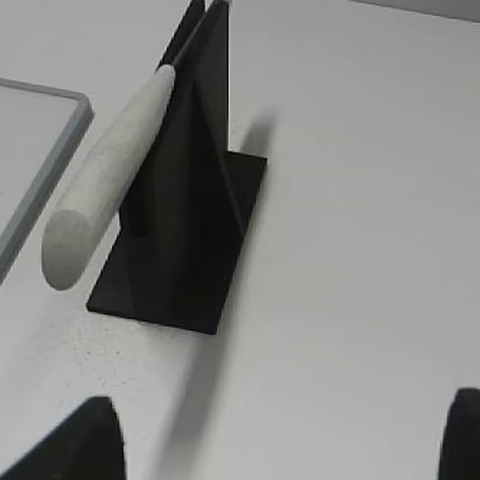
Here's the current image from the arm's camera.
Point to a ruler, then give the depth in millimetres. No ruler in view, so I can't say.
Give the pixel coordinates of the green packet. There isn't a green packet in this view.
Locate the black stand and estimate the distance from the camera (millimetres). [184, 201], 395 millimetres
